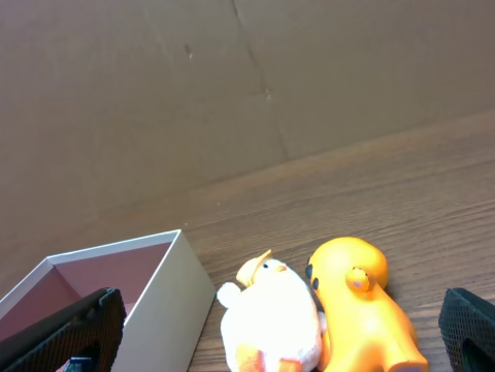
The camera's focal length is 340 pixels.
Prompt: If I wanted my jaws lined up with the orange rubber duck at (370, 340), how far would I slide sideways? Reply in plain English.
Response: Should be 5.7 cm right.

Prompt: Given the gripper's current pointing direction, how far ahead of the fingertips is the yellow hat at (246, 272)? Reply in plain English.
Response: Around 18.8 cm forward.

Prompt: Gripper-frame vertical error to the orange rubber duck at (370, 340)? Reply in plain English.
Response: Go 10.0 cm down.

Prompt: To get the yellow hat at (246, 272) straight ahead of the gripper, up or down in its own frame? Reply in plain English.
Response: For pointing at the yellow hat at (246, 272), the required vertical shift in the tool frame is down.

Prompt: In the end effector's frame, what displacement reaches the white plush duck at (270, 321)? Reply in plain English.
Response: Shift 0.6 cm left, 11.8 cm down and 10.6 cm forward.

